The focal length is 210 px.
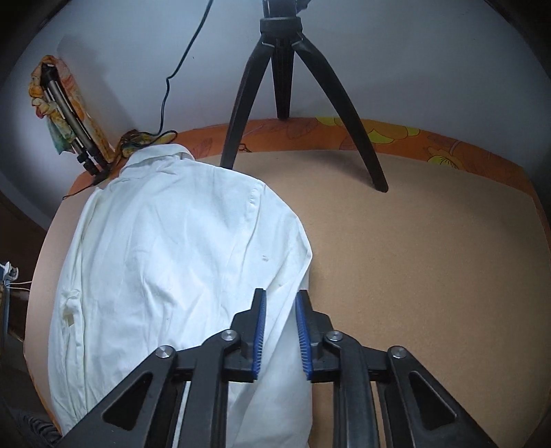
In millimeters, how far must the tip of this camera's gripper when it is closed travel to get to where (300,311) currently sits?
30

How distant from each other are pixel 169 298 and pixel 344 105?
0.209 m

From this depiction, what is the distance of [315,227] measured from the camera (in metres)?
0.173

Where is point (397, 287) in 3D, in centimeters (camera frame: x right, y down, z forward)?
(9.0, 3.6, 13.8)

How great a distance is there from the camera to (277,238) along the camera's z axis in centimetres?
16.3

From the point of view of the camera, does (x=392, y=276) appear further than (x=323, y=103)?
No

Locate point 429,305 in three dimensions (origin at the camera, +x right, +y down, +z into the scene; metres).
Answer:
(0.115, 0.051, 0.125)

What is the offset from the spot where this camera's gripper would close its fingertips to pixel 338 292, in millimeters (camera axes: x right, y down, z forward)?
(42, 2, 15)

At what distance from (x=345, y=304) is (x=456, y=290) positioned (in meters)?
0.100

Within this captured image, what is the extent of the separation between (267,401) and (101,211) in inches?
12.85

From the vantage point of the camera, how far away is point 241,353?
0.071 meters

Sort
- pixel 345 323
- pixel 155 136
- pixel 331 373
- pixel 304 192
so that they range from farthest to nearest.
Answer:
pixel 155 136 → pixel 304 192 → pixel 345 323 → pixel 331 373

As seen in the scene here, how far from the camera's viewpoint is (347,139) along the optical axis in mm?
225

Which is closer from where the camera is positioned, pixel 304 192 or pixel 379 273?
pixel 379 273

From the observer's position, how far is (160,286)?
0.162 metres

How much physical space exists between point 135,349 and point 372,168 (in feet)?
0.861

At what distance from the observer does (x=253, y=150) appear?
23.9 cm

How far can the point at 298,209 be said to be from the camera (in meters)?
0.185

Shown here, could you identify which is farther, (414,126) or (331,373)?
(414,126)

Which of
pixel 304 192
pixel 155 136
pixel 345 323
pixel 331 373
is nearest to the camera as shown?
pixel 331 373

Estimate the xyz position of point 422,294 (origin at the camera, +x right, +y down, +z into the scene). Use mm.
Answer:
(111, 42, 131)

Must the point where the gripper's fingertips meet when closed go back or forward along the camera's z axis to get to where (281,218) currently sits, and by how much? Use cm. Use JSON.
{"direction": "forward", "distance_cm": 3.9}

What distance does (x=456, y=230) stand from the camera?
14.8 centimetres

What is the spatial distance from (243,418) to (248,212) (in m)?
0.163

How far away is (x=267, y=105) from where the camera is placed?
0.853 feet

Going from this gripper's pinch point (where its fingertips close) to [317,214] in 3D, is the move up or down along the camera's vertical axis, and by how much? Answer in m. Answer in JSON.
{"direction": "up", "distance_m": 0.057}

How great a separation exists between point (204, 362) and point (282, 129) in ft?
0.886
